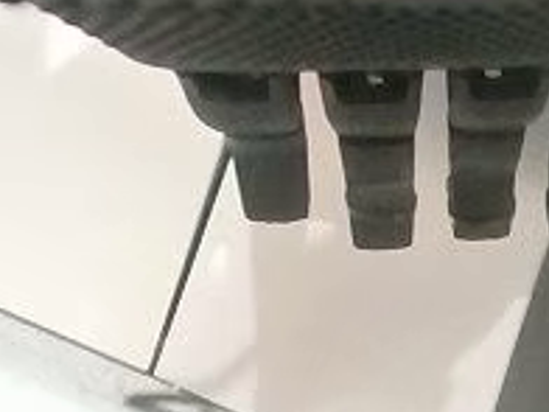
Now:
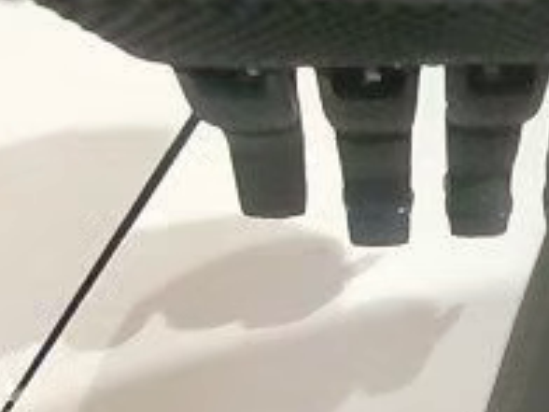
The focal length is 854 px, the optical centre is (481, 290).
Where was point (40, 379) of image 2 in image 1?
[175, 331]
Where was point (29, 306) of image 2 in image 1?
[146, 274]
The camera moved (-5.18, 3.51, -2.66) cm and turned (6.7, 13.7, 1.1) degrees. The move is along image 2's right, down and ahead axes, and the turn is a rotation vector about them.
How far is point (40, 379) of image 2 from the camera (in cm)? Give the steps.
Match in image 1: (175, 331)
Lens distortion: small
With the camera's turn undone = (175, 331) rotated by (-6.7, -13.7, -1.1) degrees = (-87, 453)
Parallax in x = -87 − 40 = -127 px
Pixels from centre = -87 − 481 = -568 px
Depth = (focal length × move right − pixels from centre × move ahead) ÷ parallax = (854 × (-5.18) − (-568) × (-2.66)) ÷ (-127) = (-4423.72 − 1510.88) ÷ (-127) = -5934.6 ÷ (-127) = 46.7 cm
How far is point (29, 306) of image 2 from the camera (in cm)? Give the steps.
Match in image 1: (146, 274)
Lens distortion: small
With the camera's turn undone = (146, 274) rotated by (-6.7, -13.7, -1.1) degrees = (-122, 389)
Parallax in x = -122 − 29 = -151 px
Pixels from centre = -122 − 481 = -603 px
Depth = (focal length × move right − pixels from centre × move ahead) ÷ parallax = (854 × (-5.18) − (-603) × (-2.66)) ÷ (-151) = (-4423.72 − 1603.98) ÷ (-151) = -6027.7 ÷ (-151) = 39.9 cm
